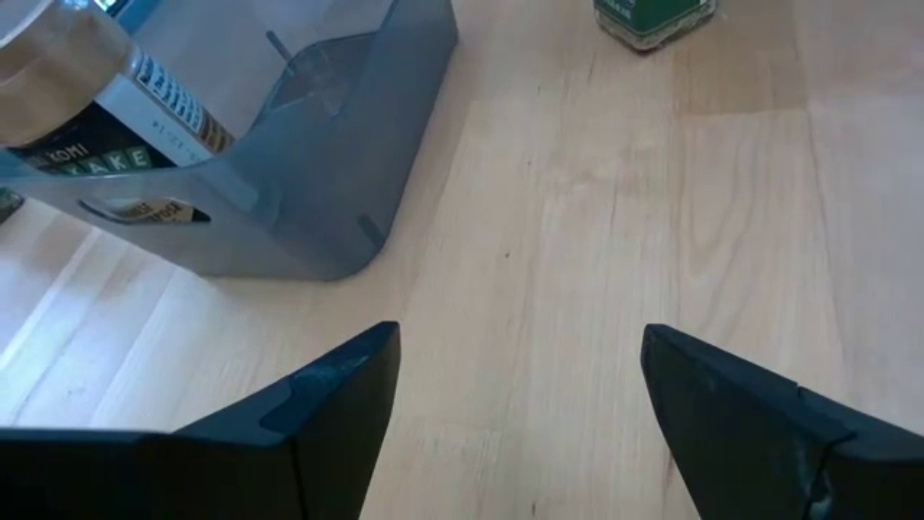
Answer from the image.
**If a sheet were pulled sideways across the picture so it covered the green-lidded jar seen at (650,23) before the tan-lidded jar seen at (104,116), which side would it come from, left or right?**
Right

**For someone standing behind the camera and looking the same way, is the grey bin seen at (296,194) to their left or right?**
Left

**To hold on to the part of the grey bin seen at (296,194) with a single half-width crop, which side should I cut away, right or left?**
Right

**Which direction, left or right as seen in the image, should the green-lidded jar seen at (650,23) be nudged to get it closer to the tan-lidded jar seen at (104,116)?**
Left

